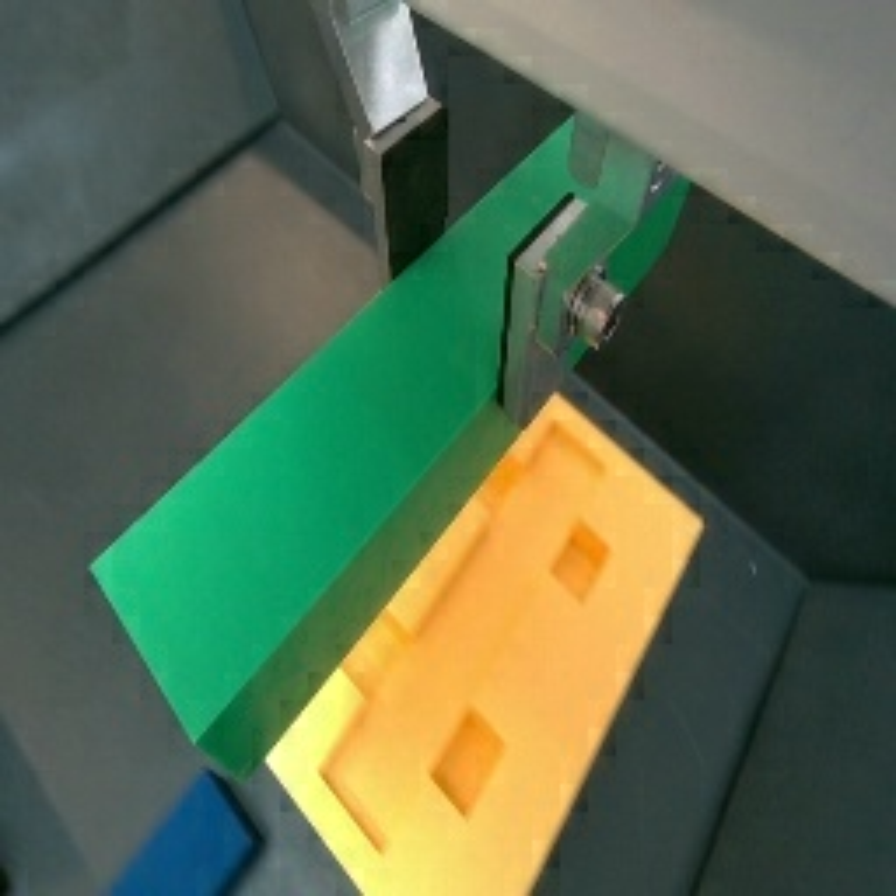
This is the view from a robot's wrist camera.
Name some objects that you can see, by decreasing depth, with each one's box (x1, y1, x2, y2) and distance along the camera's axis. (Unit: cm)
yellow block with slots: [270, 396, 704, 896]; 27.4 cm
blue block: [112, 774, 259, 896]; 25.8 cm

